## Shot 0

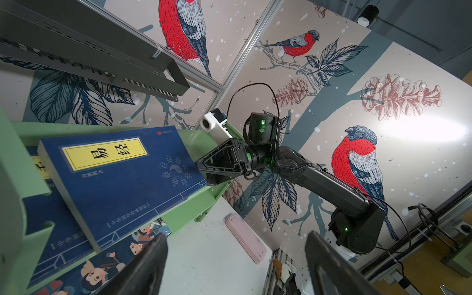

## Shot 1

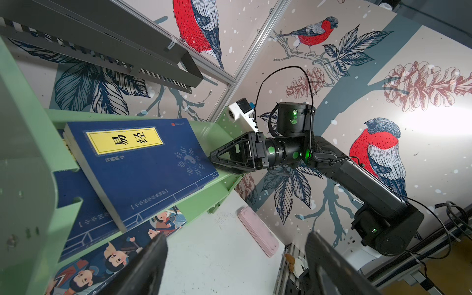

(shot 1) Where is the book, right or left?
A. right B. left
B. left

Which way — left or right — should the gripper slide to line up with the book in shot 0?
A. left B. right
A. left

